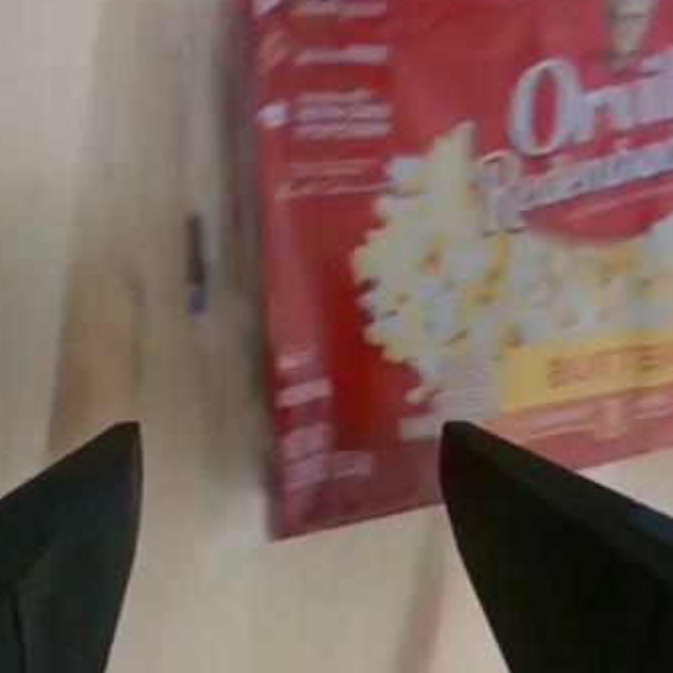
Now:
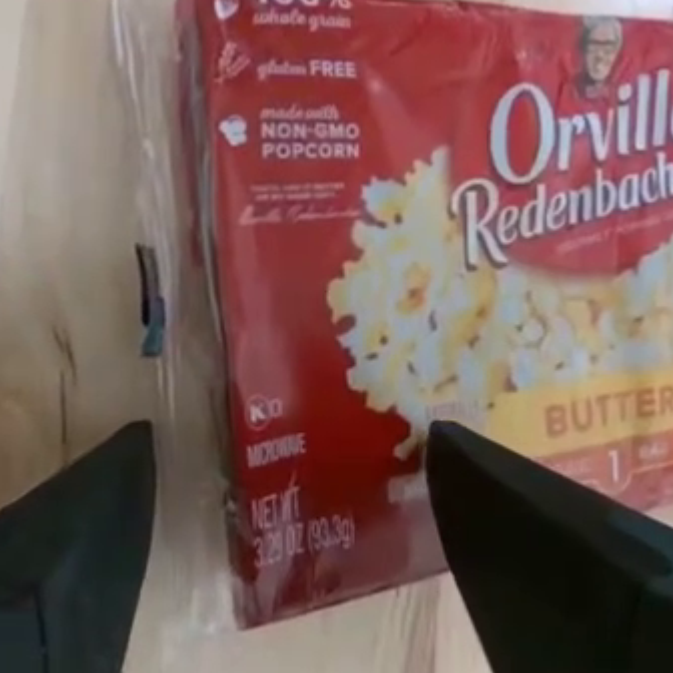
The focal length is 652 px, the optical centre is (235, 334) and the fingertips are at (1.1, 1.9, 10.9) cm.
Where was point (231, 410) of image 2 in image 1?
[267, 357]
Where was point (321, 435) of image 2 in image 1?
[344, 380]
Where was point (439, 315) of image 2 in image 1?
[455, 277]
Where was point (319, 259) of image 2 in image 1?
[347, 228]
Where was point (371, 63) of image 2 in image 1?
[402, 46]
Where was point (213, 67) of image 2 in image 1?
[254, 57]
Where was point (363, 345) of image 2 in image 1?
[383, 304]
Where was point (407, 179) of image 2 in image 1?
[431, 154]
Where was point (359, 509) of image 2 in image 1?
[376, 445]
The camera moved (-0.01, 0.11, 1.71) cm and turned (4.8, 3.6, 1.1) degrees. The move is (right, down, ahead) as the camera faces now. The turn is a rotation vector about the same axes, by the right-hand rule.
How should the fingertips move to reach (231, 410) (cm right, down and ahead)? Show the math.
In image 1: (267, 357)
Lens distortion: small
With the camera's turn undone = (267, 357) rotated by (-4.8, -3.6, -1.1) degrees = (227, 412)
Parallax in x = 227 - 231 = -4 px, too small to triangulate
Depth: about 9.5 cm
Right of the camera = (x - centre x) * depth / focal length = (231 - 235) * 9.5 / 652 = -0.1 cm
Down from the camera = (y - centre y) * depth / focal length = (410 - 334) * 9.5 / 652 = 1.1 cm
Offset = (right, down, depth) - fingertips = (-0.1, 1.1, 9.5) - (1.1, 1.9, 10.9) = (-1.2, -0.8, -1.4) cm
Between the fingers? maybe
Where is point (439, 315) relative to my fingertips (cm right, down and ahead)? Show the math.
In image 1: (455, 277)
Lens distortion: small
With the camera's turn undone = (455, 277) rotated by (-4.8, -3.6, -1.1) degrees = (409, 329)
Parallax in x = 409 - 439 = -30 px
Pixels from centre = 409 - 235 = 174 px
Depth = (focal length * move right - pixels from centre * move ahead) / parallax = (652 * (-0.01) - 174 * 1.71) / (-30) = (-6.52 - 297.54) / (-30) = -304.06 / (-30) = 10.1 cm
Right of the camera = (x - centre x) * depth / focal length = (439 - 235) * 10.1 / 652 = 3.2 cm
Down from the camera = (y - centre y) * depth / focal length = (315 - 334) * 10.1 / 652 = -0.3 cm
Offset = (right, down, depth) - fingertips = (3.2, -0.3, 10.1) - (1.1, 1.9, 10.9) = (2.1, -2.2, -0.8) cm
Between the fingers? no
